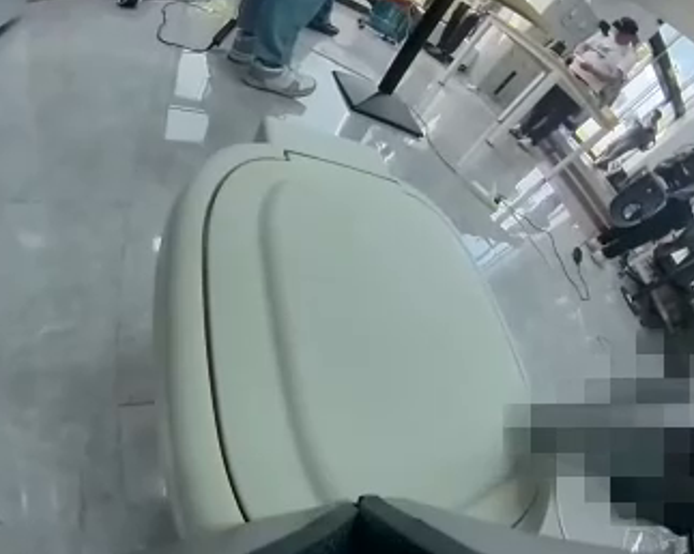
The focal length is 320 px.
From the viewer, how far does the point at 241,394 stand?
4.47 inches

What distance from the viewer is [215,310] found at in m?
0.126

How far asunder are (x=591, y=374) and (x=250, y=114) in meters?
1.617

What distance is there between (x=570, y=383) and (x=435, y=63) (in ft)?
11.854

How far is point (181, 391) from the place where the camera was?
10.8 centimetres

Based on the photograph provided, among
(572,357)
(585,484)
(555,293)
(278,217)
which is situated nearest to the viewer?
(278,217)

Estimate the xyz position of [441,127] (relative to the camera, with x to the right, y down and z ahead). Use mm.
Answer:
(532, -877, 1822)

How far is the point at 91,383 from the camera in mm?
387

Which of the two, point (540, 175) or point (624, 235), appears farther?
point (540, 175)

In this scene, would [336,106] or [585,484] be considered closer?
[585,484]

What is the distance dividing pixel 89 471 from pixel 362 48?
2.615 metres

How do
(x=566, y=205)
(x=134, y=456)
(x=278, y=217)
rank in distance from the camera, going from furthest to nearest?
(x=566, y=205), (x=134, y=456), (x=278, y=217)

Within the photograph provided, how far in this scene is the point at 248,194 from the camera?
16.1 cm

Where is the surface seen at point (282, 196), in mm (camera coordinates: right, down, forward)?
(-33, -42, 168)

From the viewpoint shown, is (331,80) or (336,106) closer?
(336,106)

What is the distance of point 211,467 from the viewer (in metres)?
0.098

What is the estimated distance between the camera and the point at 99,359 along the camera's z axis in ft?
1.352

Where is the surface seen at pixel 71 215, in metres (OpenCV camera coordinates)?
(-0.511, -0.137, 0.518)

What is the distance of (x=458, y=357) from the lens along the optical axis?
16.8 cm

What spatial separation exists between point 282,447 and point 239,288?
0.067 meters

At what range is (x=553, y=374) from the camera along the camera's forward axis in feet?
3.172

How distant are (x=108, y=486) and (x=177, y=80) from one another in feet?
3.572

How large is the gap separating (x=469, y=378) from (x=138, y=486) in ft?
1.490
